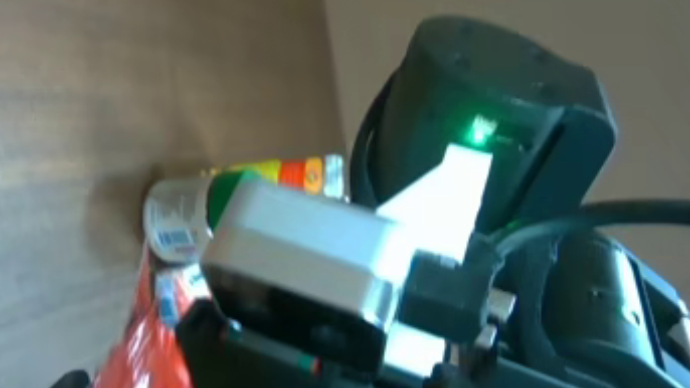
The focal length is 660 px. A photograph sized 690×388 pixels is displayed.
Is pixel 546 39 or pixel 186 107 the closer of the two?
pixel 186 107

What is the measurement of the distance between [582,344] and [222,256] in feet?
0.478

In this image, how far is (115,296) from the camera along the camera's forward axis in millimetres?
442

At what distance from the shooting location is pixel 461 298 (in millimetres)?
141

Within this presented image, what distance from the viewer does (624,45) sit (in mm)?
925

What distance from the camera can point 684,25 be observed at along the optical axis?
0.910 metres

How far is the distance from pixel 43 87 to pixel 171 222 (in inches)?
5.33

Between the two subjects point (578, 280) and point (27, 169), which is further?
point (27, 169)

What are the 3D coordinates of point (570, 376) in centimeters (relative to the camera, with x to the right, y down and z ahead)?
(7.3, 6.0, 22.8)

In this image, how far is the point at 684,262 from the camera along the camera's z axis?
0.956 m

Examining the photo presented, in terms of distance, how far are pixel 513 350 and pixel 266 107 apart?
53.8 centimetres

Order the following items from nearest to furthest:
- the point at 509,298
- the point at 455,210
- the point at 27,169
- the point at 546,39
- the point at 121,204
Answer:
the point at 455,210
the point at 509,298
the point at 27,169
the point at 121,204
the point at 546,39

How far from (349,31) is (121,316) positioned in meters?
0.657

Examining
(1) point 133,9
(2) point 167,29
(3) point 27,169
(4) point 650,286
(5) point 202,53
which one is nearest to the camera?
(4) point 650,286

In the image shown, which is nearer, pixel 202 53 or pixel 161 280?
pixel 161 280

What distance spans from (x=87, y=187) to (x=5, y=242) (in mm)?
82

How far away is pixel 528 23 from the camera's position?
3.103 feet

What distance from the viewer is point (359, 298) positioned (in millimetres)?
128

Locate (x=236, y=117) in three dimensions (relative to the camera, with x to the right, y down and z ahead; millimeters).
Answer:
(-111, -77, 652)

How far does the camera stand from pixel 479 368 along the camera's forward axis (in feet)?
0.747

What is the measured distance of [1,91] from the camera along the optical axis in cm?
36.2

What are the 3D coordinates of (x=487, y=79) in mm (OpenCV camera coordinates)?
(41, -33, 195)

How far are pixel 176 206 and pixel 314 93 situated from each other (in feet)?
1.462
